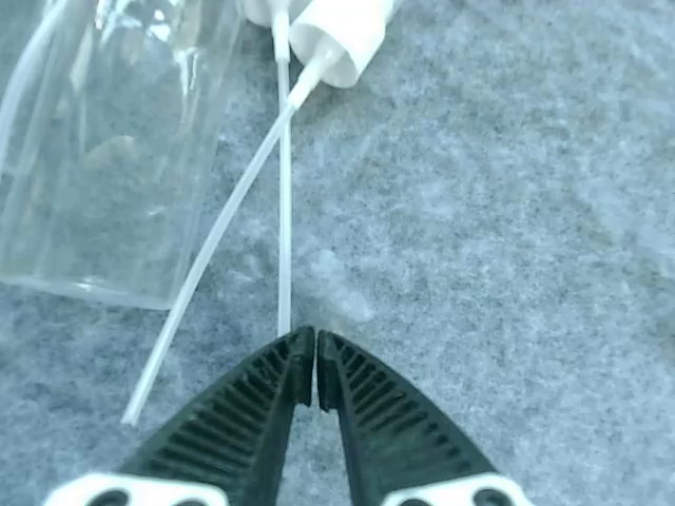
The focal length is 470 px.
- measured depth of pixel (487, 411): 5.2 inches.
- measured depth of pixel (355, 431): 3.4 inches.
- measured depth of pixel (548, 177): 5.6 inches.
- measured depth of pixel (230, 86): 5.7 inches.
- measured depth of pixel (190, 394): 5.2 inches.
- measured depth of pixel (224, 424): 3.5 inches.
